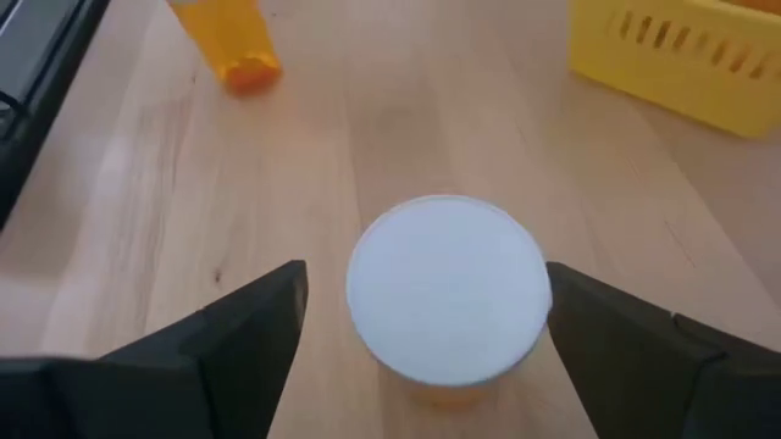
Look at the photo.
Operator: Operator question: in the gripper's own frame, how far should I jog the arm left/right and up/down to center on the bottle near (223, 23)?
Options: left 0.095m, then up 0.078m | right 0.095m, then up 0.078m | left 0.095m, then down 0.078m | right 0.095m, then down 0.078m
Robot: left 0.095m, then up 0.078m
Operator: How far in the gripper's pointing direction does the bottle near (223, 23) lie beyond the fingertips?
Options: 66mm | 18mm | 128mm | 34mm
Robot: 128mm
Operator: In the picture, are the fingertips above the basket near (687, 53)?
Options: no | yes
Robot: no
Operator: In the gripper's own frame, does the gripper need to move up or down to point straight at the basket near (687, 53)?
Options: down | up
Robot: up
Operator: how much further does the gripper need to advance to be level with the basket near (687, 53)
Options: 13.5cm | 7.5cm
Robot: 7.5cm
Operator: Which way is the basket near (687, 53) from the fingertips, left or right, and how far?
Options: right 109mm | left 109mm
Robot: right 109mm
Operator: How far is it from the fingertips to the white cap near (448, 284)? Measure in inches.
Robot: 0.7in.
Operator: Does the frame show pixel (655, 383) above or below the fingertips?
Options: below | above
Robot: below
